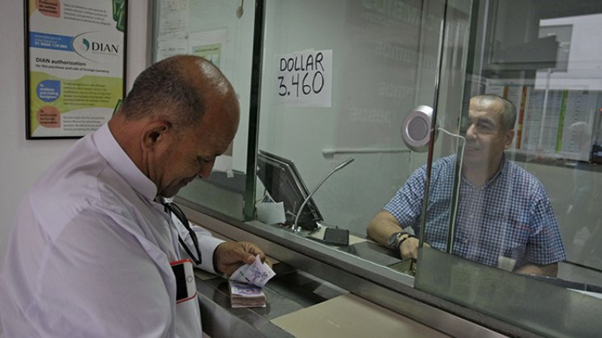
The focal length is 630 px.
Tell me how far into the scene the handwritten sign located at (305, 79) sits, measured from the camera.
About 254 cm from the camera.
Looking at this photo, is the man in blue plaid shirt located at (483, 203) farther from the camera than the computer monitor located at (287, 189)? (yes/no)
No
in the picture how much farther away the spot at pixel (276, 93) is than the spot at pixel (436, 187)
72 cm behind.
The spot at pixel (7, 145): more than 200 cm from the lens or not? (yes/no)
Yes
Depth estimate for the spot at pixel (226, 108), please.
Estimated at 173 cm.
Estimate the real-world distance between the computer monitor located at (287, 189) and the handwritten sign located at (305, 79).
About 50 cm, straight-line.
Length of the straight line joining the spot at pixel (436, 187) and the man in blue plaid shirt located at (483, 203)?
~16 cm
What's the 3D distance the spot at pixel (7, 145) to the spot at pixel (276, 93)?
~116 cm
